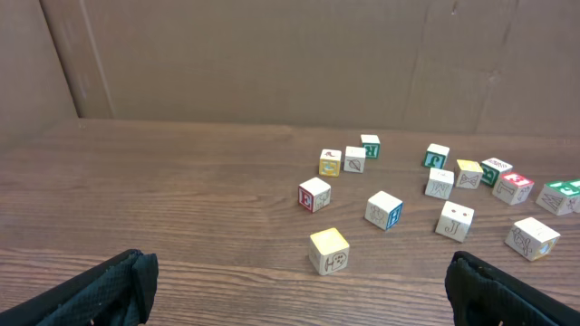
### Where is the yellow cube at (329, 247) left-right relative to the gripper fingers, and how far?
(A) 4cm right
(B) 4cm left
(A) 4cm right

### how far is the yellow cube at (329, 247) in front of gripper along the direction its pointing
(A) 9cm
(B) 15cm
(B) 15cm

### Current distance from fingertips to the pale cube at (532, 239)?
(A) 33cm
(B) 49cm
(C) 22cm
(A) 33cm

